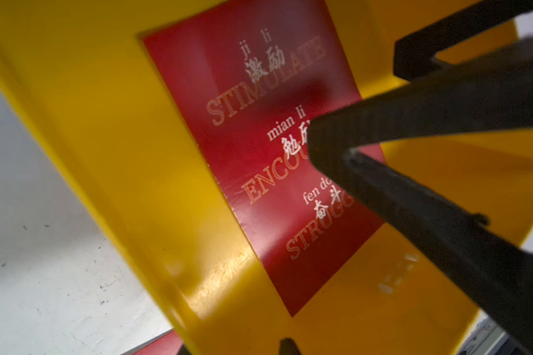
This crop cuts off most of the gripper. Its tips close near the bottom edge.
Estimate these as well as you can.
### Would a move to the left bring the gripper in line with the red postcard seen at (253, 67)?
no

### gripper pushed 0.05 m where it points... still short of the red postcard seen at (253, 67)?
yes

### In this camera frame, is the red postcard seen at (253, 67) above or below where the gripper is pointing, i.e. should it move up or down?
Move the hand up.

